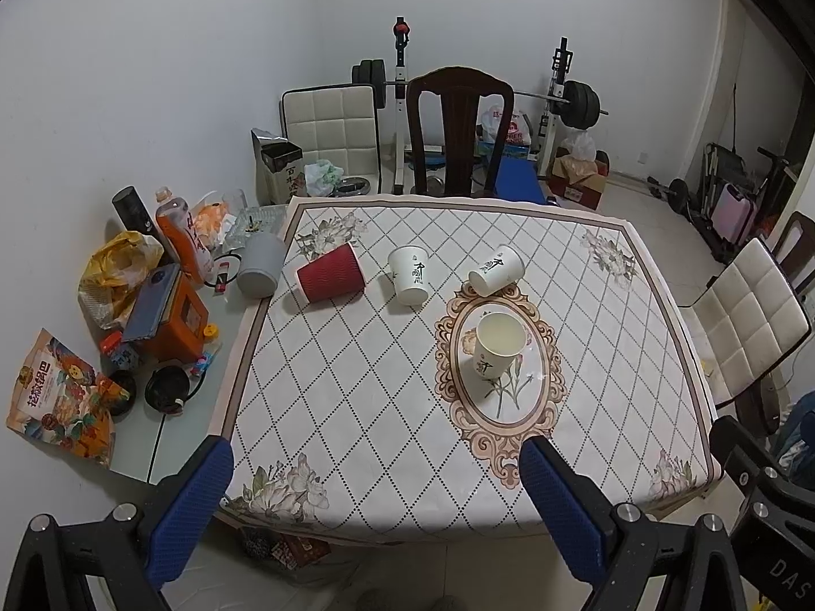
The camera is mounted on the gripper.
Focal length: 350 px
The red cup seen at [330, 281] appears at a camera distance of 59 cm.
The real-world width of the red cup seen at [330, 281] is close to 11 cm.
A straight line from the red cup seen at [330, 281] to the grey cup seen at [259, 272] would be 13 cm long.
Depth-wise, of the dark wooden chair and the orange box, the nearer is the orange box.
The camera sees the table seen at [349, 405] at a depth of 51 cm.
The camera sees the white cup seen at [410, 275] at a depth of 58 cm.
